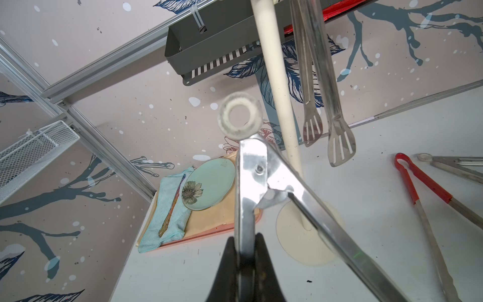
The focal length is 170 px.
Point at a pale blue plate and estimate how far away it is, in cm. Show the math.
Pixel: (208, 184)
Edge pixels: (186, 206), (231, 161)
Size in the image = sqrt((231 - 186)**2 + (206 - 161)**2) = 64 px
Actual size ~ 19.7 cm
Depth = focal length * actual size / size in the image = 170 * 19.7 / 64 = 52.3 cm
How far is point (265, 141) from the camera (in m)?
0.09
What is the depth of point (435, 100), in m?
0.49
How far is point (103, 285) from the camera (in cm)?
47.8
